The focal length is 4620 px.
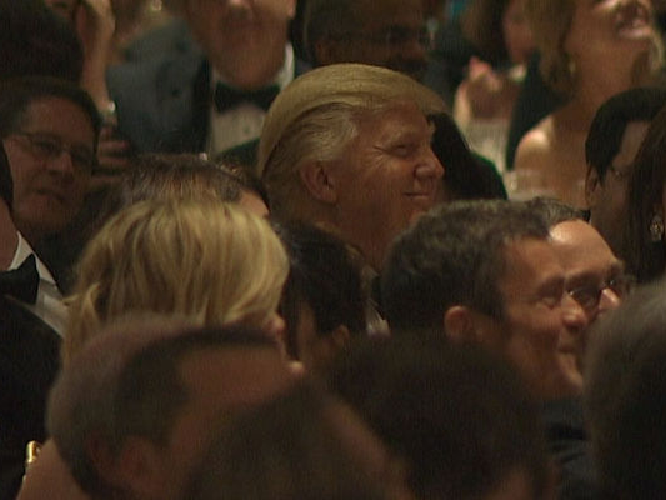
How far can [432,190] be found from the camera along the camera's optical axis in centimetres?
1043

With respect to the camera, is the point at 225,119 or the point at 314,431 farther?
the point at 225,119

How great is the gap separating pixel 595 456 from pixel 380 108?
4.12m

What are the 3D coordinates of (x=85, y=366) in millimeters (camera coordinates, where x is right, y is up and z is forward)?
(-316, -149, 5888)

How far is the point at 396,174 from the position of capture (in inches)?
405

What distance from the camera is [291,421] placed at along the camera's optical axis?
4528mm

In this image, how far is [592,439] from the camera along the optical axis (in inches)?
250

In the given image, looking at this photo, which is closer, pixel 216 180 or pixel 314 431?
pixel 314 431

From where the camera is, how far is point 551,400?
7940 millimetres

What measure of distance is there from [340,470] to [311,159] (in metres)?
5.89

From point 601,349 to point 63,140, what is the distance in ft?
14.3

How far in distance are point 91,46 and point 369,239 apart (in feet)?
10.6

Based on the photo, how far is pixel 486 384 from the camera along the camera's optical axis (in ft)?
18.1

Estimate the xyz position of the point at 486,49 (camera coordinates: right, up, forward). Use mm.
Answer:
(517, 674, 15513)

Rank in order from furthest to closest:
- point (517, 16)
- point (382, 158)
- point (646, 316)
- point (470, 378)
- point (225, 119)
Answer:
point (517, 16), point (225, 119), point (382, 158), point (646, 316), point (470, 378)

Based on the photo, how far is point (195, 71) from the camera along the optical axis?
12.5 meters

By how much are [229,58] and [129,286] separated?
17.1 feet

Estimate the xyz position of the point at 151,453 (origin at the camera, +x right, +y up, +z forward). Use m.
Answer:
(-0.22, -0.24, 5.50)

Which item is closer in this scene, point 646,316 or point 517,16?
point 646,316

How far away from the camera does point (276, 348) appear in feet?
18.4

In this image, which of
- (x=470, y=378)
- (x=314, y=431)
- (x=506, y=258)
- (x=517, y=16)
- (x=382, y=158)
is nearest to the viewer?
(x=314, y=431)

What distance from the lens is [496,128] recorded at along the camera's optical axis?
13.9 meters

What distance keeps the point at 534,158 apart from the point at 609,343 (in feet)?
19.5
